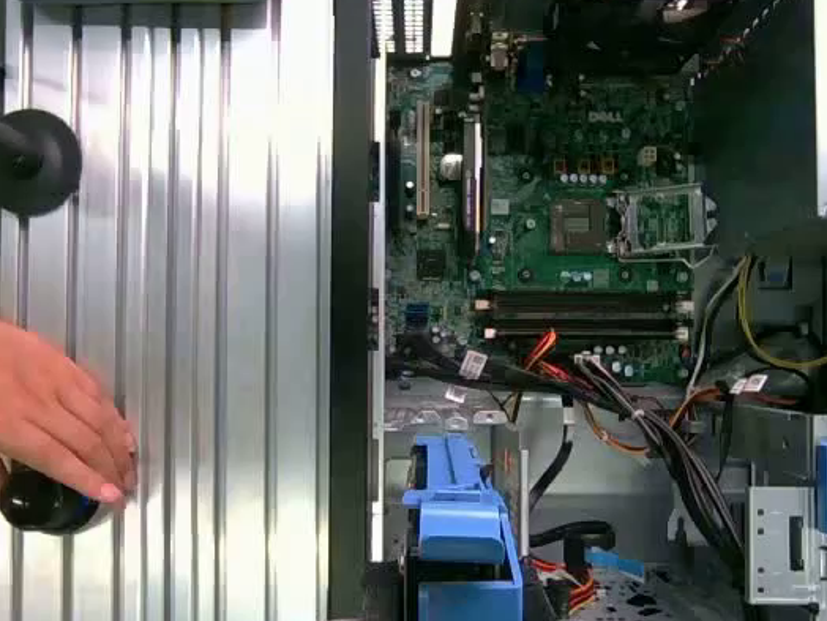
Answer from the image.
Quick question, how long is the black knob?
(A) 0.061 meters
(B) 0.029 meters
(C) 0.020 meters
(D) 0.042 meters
(A) 0.061 meters
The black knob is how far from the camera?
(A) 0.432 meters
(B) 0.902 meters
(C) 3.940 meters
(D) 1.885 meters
(A) 0.432 meters
